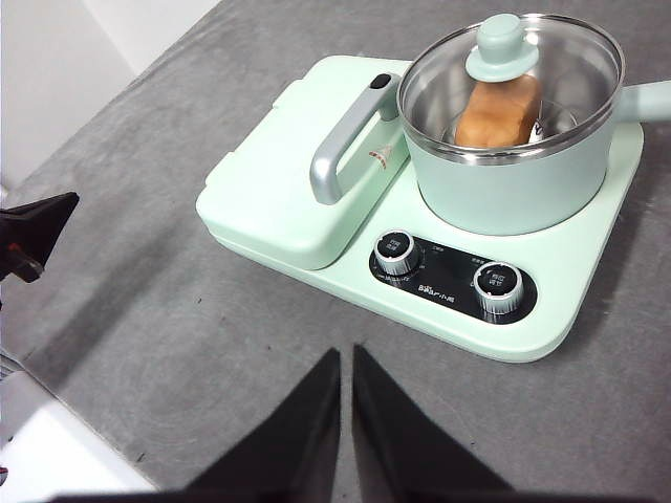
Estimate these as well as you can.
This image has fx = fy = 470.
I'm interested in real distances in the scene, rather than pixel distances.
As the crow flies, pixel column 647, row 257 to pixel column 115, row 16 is 62.1 inches.
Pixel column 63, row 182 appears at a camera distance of 29.6 inches.
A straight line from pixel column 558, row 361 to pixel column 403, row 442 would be 13.0 inches long.
